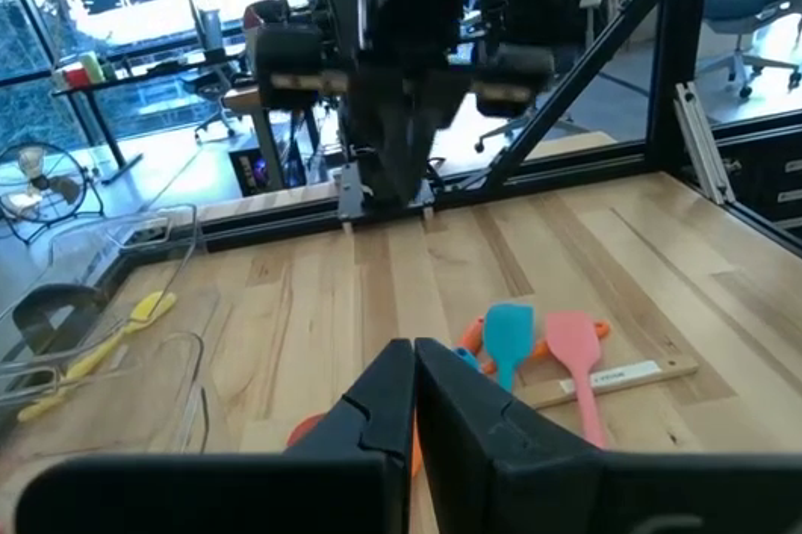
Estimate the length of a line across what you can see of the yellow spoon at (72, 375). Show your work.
True size ≈ 19.9 cm
Edges: (20, 421), (168, 293)
Apparent size = √((168 - 20)² + (421 - 293)²) = 196 px
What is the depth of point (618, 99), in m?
3.34
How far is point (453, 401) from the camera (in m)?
0.07
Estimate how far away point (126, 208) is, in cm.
329.2
